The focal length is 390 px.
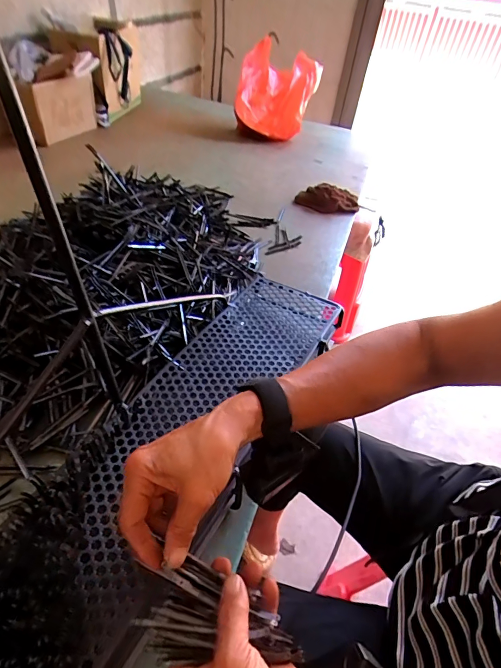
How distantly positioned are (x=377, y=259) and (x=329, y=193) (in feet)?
1.591

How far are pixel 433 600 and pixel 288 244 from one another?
0.640m

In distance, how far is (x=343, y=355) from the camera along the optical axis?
35.1cm

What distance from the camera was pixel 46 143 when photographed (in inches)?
40.49

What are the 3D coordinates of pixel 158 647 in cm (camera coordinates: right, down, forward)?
(-6.3, 21.3, 26.5)

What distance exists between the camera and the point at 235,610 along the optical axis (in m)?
0.261

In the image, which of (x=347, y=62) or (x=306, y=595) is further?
(x=347, y=62)

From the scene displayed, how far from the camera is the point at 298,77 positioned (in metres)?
1.116

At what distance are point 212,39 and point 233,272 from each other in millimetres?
1337

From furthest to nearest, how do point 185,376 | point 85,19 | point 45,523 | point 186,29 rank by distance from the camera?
1. point 186,29
2. point 85,19
3. point 185,376
4. point 45,523

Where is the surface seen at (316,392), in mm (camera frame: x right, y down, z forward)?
(57, 50, 334)

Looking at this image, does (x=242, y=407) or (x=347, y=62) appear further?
(x=347, y=62)

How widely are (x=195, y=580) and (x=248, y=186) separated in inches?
34.59

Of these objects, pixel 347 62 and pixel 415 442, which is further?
pixel 415 442

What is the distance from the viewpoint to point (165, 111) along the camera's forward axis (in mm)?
1311

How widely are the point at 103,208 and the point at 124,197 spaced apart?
1.77 inches

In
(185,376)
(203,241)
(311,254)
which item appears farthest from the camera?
(311,254)

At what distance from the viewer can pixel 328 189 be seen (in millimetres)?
920

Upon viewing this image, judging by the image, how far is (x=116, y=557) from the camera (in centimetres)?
31.8

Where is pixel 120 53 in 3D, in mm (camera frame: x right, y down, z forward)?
(-363, -782, 1081)

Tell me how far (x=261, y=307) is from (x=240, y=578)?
1.142ft

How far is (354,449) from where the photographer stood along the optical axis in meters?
0.555

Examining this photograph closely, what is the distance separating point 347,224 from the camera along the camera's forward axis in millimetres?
919
